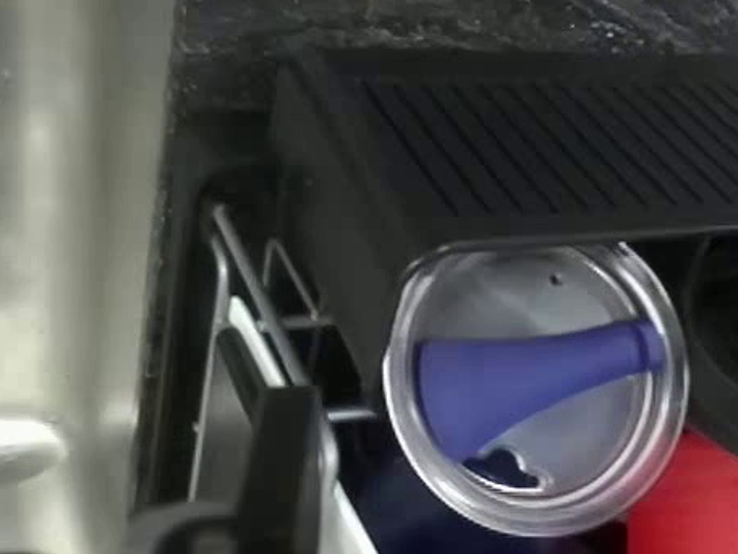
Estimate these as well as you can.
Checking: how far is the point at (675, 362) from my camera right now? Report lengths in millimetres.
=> The point at (675, 362) is at a depth of 333 millimetres.
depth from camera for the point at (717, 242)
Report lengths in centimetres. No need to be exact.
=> In this image, the depth of the point at (717, 242) is roughly 34 centimetres.
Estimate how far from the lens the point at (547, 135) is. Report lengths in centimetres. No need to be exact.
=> The camera is separated from the point at (547, 135) by 36 centimetres.
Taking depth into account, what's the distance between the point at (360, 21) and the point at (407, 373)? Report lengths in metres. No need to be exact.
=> Taking depth into account, the point at (360, 21) and the point at (407, 373) are 0.16 metres apart.
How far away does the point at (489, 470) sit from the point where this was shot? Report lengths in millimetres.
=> Looking through the camera, the point at (489, 470) is about 327 millimetres away.
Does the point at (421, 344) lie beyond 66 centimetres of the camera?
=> No.
